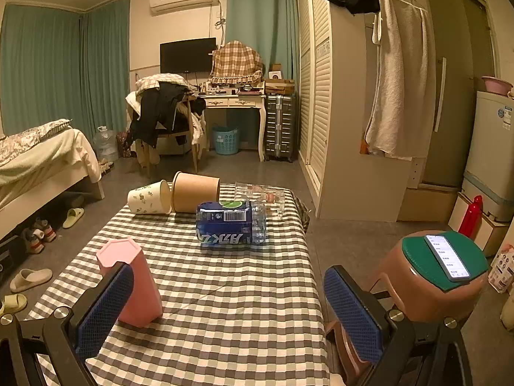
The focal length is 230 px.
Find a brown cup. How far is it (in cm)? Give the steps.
Pixel: (195, 193)
Endpoints: (171, 191), (218, 197)
Size in pixels = √((218 − 171)² + (197 − 191)²) = 47 px
Actual size ≈ 9.2 cm
Depth = focal length × actual size / size in pixels = 230 × 9.2 / 47 = 45.0 cm
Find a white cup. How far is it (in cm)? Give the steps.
Pixel: (148, 197)
Endpoints: (149, 184), (149, 214)
Size in pixels = 214 − 184 = 30 px
Actual size ≈ 6.1 cm
Depth = focal length × actual size / size in pixels = 230 × 6.1 / 30 = 46.8 cm
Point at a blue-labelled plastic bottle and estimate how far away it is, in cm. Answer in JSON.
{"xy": [232, 224], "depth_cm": 35.4}
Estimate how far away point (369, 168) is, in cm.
116.9
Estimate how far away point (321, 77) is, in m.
1.45
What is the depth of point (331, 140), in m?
1.15
